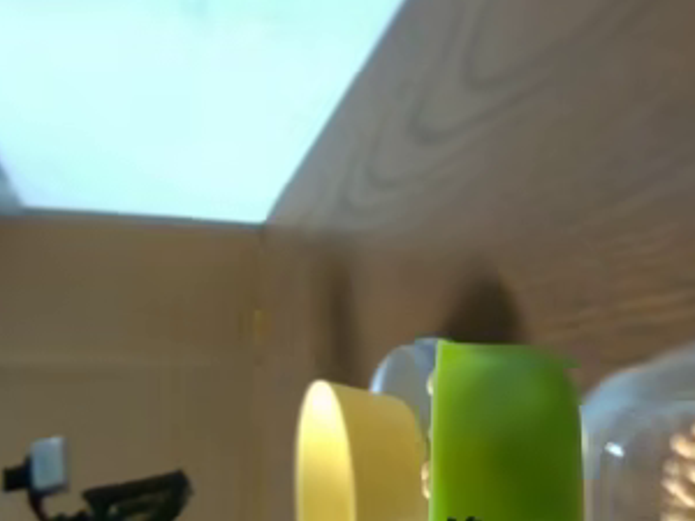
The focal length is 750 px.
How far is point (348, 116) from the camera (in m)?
0.692
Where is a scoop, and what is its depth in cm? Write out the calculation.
Pixel: (501, 461)
Endpoints: (432, 470), (582, 470)
Size in pixels = 582 - 432 = 150 px
Real size ≈ 2.4 cm
Depth = focal length × real size / size in pixels = 750 × 2.4 / 150 = 12.0 cm
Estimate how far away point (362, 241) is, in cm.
63.8
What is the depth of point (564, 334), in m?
0.329
